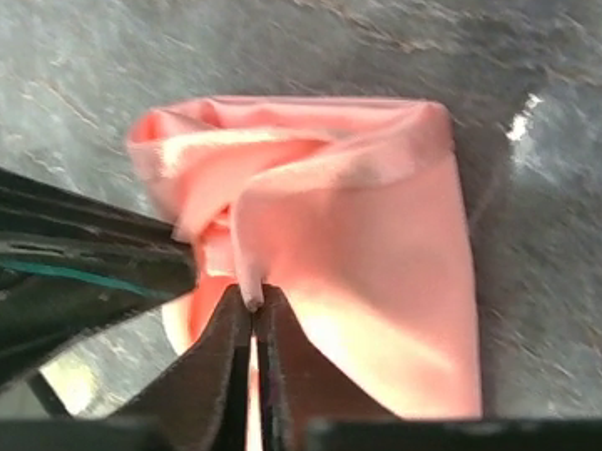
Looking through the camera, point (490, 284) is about 5.6 inches away.
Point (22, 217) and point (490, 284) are 3.8 inches apart.
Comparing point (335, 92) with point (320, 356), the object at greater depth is point (335, 92).
